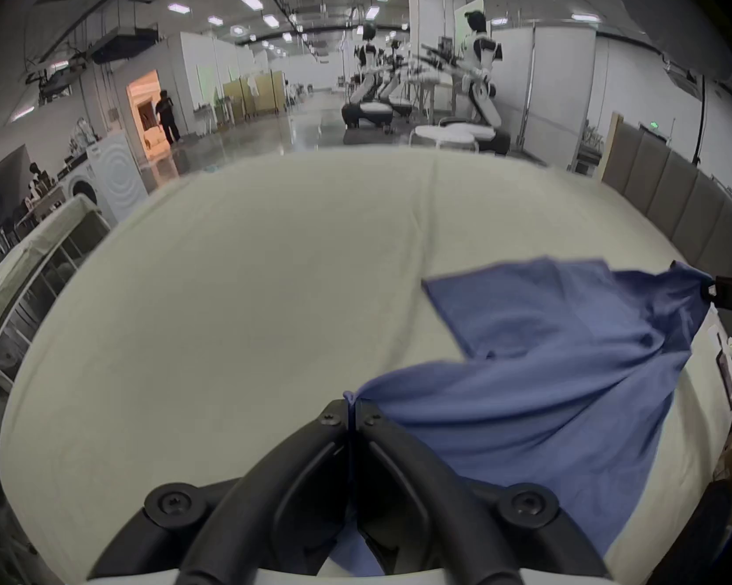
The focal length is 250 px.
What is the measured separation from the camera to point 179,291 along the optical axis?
12.15 inches

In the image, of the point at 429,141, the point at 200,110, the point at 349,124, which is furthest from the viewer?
the point at 200,110

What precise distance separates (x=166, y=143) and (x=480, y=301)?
774.7cm

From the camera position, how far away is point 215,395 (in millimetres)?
208

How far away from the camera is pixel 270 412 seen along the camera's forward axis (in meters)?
0.201

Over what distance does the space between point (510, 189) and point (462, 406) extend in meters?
0.608

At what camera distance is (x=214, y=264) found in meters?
0.349

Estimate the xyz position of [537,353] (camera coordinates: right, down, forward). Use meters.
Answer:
(0.163, 0.057, 0.198)

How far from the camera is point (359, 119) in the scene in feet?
9.503

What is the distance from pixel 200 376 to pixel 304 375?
0.120m

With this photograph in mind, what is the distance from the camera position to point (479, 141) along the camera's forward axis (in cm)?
188.4

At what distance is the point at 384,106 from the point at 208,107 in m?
4.900

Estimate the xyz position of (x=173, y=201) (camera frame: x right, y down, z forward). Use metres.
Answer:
(-0.573, -0.277, 0.571)

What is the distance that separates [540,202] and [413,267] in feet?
1.552

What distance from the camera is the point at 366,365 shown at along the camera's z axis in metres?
0.236

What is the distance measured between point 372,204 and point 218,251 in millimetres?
292

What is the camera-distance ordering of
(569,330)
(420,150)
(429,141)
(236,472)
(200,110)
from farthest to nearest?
(200,110)
(429,141)
(420,150)
(569,330)
(236,472)

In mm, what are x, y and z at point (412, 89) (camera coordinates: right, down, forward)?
(893, -3645, 3495)

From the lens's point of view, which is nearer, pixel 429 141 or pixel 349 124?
pixel 429 141

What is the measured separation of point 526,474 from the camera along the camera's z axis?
0.434 feet

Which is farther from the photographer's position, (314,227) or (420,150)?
(420,150)

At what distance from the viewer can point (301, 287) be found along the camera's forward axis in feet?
1.014

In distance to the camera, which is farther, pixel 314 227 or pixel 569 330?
pixel 314 227
